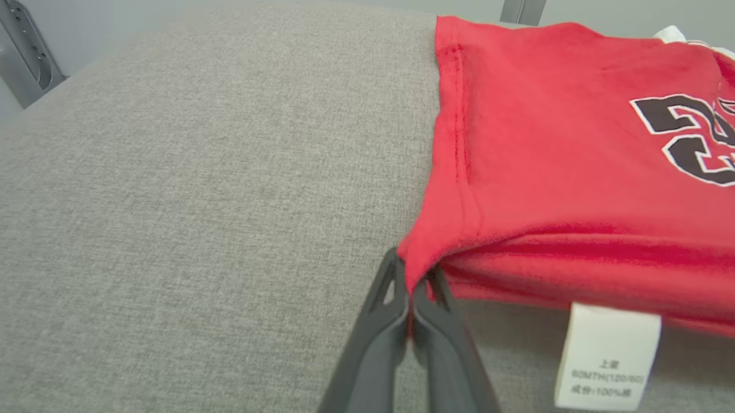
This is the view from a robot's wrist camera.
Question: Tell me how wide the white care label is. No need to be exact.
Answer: 1 in

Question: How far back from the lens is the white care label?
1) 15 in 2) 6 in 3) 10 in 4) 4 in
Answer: 4

